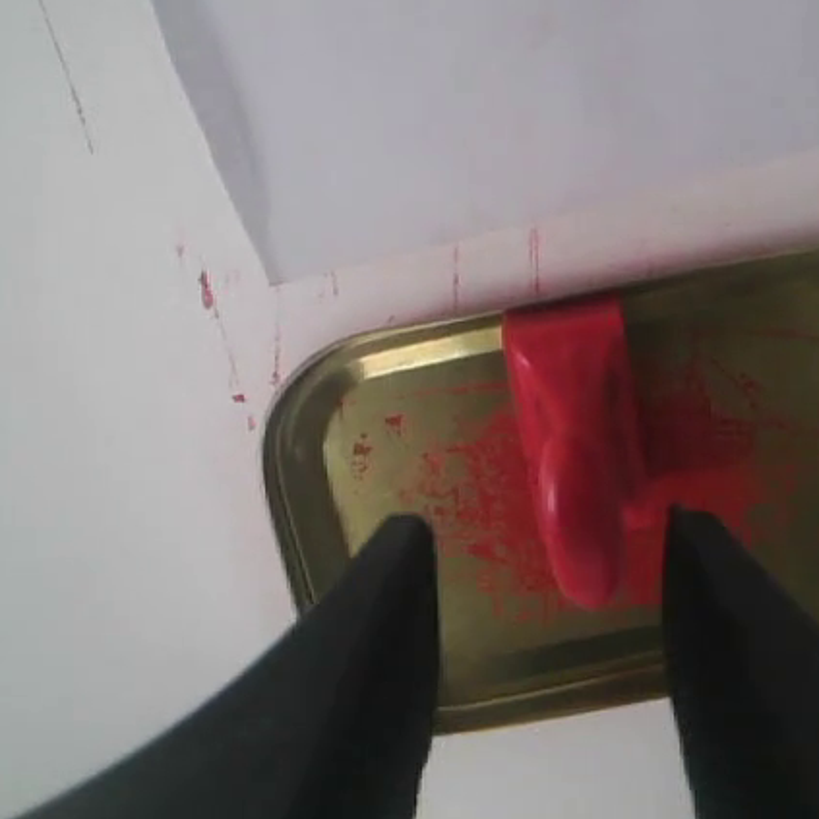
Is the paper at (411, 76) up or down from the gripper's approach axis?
Move up.
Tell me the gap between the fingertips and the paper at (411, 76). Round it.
It measures 10 cm.
